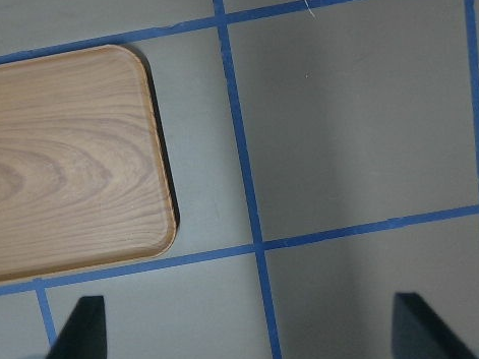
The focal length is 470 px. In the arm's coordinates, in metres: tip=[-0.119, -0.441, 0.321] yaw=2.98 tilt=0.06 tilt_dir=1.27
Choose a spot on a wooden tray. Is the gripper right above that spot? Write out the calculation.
Wooden tray: at (21, 168)
Going straight down, the gripper lands at: (224, 139)
Gap right in the picture ≈ -0.209 m
Gap up in the picture ≈ -0.028 m
Picture right, in the arm's axes = (cos(yaw), sin(yaw)) = (cos(2.98), sin(2.98)) = (-0.987, 0.161)
Picture up, in the arm's axes = (-sin(yaw), cos(yaw)) = (-0.161, -0.987)
Move = gap right × picture right + gap up × picture up = -0.209 × (-0.987, 0.161) + (-0.028) × (-0.161, -0.987) = (0.211, -0.006) m
New position = tip + move = (-0.119, -0.441) + (0.211, -0.006) = (0.092, -0.447) m
Length of the move = √(0.211² + (-0.006)²) = 0.211 m
Lined up (within 0.02 m)? 0.211 ≥ 0.02, so no
